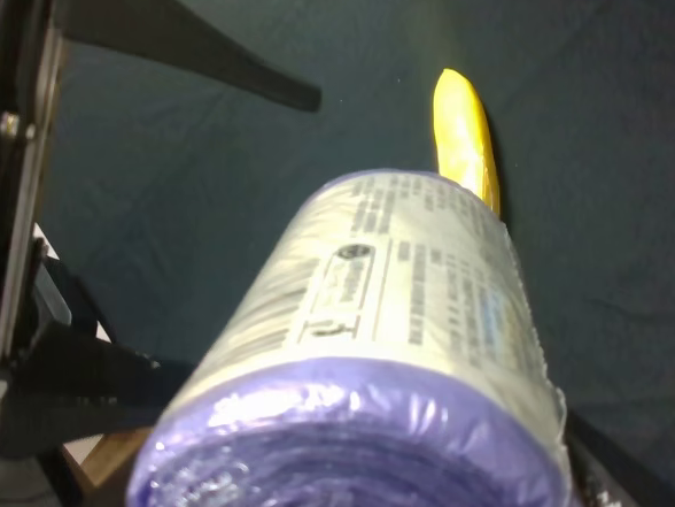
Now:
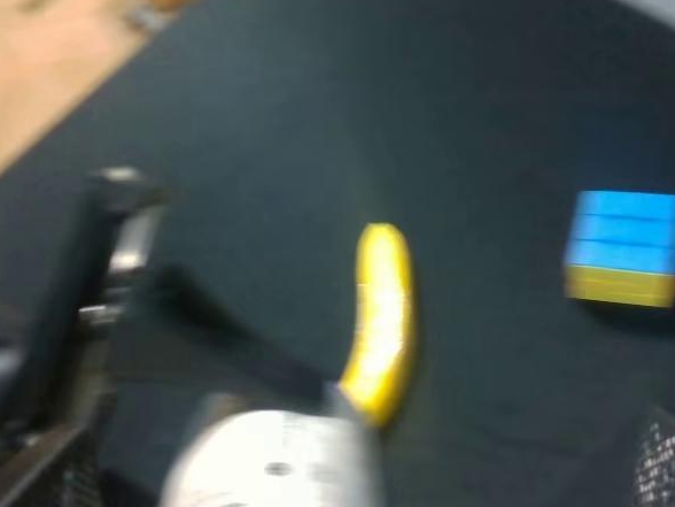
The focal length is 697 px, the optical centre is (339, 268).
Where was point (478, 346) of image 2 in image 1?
[633, 203]
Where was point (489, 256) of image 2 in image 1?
[646, 85]
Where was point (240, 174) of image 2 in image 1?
[324, 26]
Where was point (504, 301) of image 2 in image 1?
[669, 141]
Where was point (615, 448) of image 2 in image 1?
out of view
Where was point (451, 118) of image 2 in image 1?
out of view
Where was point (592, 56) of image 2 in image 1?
out of view
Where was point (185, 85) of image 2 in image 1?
out of view
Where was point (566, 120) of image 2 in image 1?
out of view
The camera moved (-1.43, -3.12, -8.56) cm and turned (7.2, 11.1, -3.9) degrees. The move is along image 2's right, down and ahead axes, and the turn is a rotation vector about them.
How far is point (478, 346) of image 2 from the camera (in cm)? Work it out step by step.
In image 1: (633, 203)
Lens distortion: small
Corrected for the turn = (633, 203) rotated by (-7.2, -11.1, 3.9) degrees = (484, 307)
Disparity in y = 307 - 346 = -39 px
Pixels from centre = 307 - 268 = 39 px
Depth = (focal length × move down - pixels from centre × move ahead) / disparity = (697 × (-3.12) - 39 × (-8.56)) / (-39) = (-2174.64 - (-333.84)) / (-39) = -1840.8 / (-39) = 47.2 cm
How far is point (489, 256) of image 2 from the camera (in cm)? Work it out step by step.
In image 1: (646, 85)
Lens distortion: small
Corrected for the turn = (646, 85) rotated by (-7.2, -11.1, 3.9) degrees = (499, 200)
Disparity in y = 200 - 256 = -56 px
Pixels from centre = 200 - 268 = -68 px
Depth = (focal length × move down - pixels from centre × move ahead) / disparity = (697 × (-3.12) - (-68) × (-8.56)) / (-56) = (-2174.64 - 582.08) / (-56) = -2756.72 / (-56) = 49.2 cm
